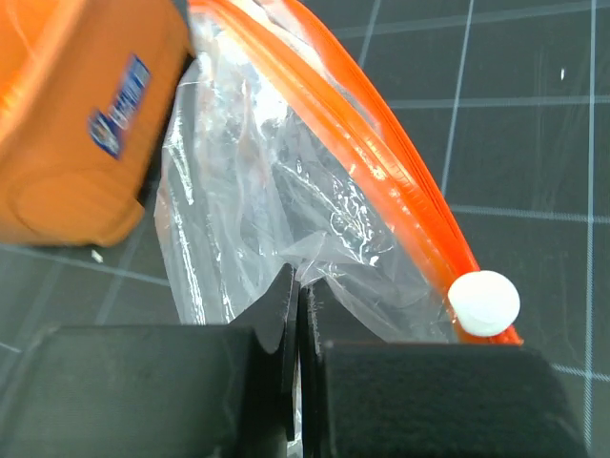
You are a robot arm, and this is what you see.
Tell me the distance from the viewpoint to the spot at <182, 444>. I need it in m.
0.029

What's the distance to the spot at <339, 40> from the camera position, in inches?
17.0

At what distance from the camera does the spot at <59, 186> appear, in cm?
33.7

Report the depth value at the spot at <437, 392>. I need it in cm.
3.2

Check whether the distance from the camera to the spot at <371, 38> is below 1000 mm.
yep

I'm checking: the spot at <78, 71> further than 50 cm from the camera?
nope

